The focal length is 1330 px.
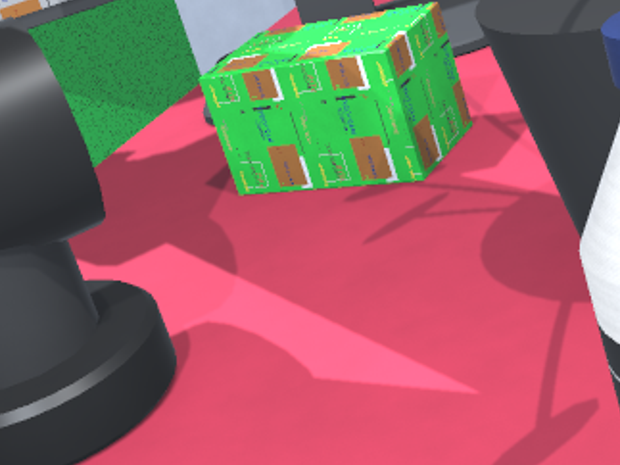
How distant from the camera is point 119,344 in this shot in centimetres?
58.9

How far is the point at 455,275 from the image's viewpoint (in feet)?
2.079

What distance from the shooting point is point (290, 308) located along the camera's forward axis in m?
0.654

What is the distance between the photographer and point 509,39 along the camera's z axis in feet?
1.719

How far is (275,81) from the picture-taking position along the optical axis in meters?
0.762

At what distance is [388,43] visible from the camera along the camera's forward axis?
2.389ft

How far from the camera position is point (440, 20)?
0.775 meters

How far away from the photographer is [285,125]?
0.774 metres

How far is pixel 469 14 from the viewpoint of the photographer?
981mm
